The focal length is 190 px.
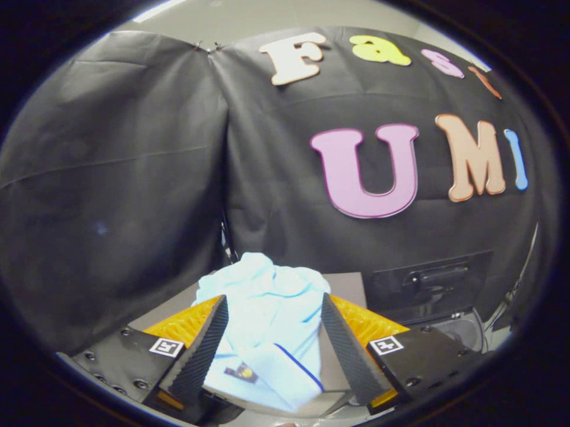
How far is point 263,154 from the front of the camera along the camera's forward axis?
0.588m

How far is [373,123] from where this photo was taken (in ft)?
1.507

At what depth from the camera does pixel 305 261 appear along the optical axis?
0.631m

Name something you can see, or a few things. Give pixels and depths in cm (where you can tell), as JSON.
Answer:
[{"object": "clothes", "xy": [268, 320]}, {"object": "washing machine", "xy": [428, 287], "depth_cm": 32.5}]

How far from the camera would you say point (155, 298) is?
1.136 feet

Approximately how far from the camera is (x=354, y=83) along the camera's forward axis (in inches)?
17.22

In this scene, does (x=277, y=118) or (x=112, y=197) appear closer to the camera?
(x=112, y=197)

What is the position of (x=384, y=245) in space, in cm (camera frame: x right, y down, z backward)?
(31.2, 11.0, -54.5)

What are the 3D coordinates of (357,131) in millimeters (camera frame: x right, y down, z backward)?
(208, -269, -483)

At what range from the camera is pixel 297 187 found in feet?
1.951

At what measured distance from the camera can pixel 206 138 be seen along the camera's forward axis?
0.515 meters

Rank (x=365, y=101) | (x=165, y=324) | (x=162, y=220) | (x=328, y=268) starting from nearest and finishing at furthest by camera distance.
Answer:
(x=165, y=324)
(x=162, y=220)
(x=365, y=101)
(x=328, y=268)

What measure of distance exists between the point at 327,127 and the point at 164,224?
0.534 m

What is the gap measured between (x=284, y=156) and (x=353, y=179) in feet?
0.734

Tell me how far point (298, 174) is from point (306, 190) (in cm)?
6.1

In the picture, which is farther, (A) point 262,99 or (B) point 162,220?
(A) point 262,99

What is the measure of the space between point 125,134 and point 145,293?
441mm

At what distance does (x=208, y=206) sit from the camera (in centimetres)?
53.0
